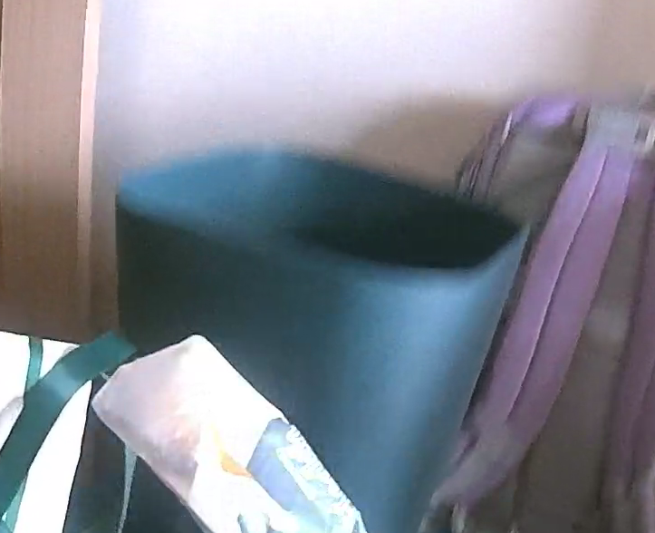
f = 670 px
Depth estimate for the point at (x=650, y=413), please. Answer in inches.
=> I'd estimate 19.5 in.
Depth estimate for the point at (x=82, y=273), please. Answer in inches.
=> I'd estimate 32.7 in.
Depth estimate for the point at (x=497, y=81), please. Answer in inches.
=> I'd estimate 27.0 in.
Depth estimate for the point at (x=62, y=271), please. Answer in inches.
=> I'd estimate 32.3 in.
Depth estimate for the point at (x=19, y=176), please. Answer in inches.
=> I'd estimate 30.7 in.
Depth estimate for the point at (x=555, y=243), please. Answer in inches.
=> I'd estimate 21.7 in.
